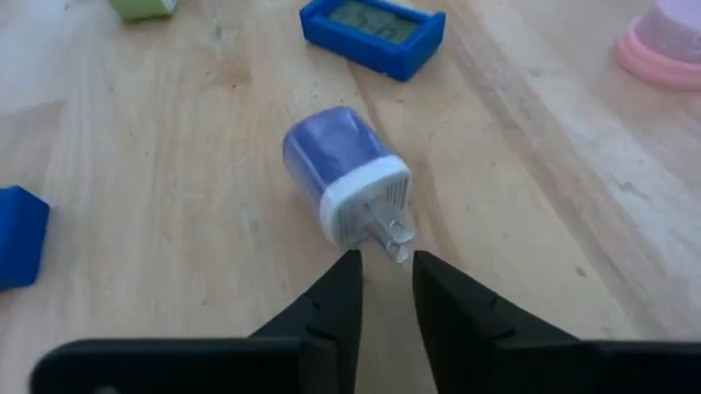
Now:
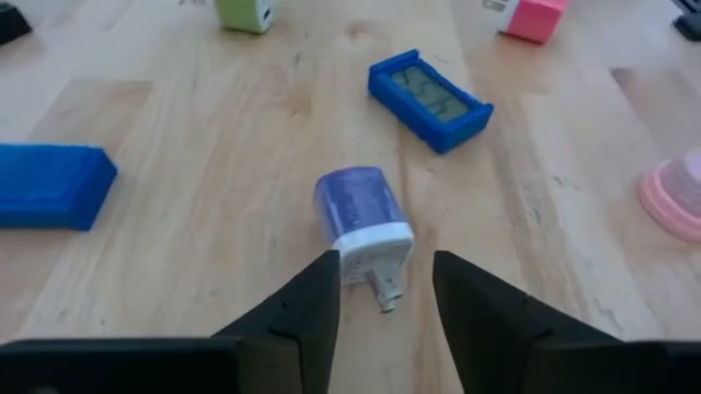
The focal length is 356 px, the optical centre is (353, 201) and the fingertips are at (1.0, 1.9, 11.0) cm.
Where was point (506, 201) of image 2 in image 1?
[489, 108]
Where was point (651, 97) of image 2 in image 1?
out of view
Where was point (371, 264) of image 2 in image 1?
[369, 213]
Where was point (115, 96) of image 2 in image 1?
[21, 126]
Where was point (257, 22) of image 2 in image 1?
[162, 3]
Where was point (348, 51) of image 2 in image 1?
[271, 7]
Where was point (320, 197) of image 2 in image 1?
[291, 155]
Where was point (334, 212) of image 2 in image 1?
[310, 165]
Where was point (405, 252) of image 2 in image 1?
[403, 188]
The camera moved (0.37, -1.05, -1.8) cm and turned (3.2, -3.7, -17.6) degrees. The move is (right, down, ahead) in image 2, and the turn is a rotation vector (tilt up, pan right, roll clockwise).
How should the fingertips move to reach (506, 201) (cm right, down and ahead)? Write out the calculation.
Match in image 1: (489, 108)
Lens distortion: small
Corrected for the turn = (489, 108) rotated by (-3.2, 3.7, 17.6) degrees = (534, 176)
Parallax in x = 534 - 506 = 28 px
Pixels from centre = 534 - 353 = 181 px
Depth = (focal length * move right - pixels from centre * move ahead) / parallax = (356 * 0.37 - 181 * (-1.8)) / 28 = (131.72 - (-325.8)) / 28 = 457.52 / 28 = 16.3 cm
Right of the camera = (x - centre x) * depth / focal length = (506 - 353) * 16.3 / 356 = 7.0 cm
Down from the camera = (y - centre y) * depth / focal length = (201 - 201) * 16.3 / 356 = 0.0 cm
Offset = (right, down, depth) - fingertips = (7.0, 0.0, 16.3) - (1.0, 1.9, 11.0) = (6.0, -1.9, 5.3) cm
Between the fingers? no
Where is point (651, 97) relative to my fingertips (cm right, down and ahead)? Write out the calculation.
Match in image 1: out of view, so can't triangulate
Estimated depth ~ 21.3 cm
Right of the camera ~ 18.1 cm
Down from the camera ~ -6.3 cm
Offset = (right, down, depth) - fingertips = (18.1, -6.3, 21.3) - (1.0, 1.9, 11.0) = (17.1, -8.2, 10.3) cm
Between the fingers? no
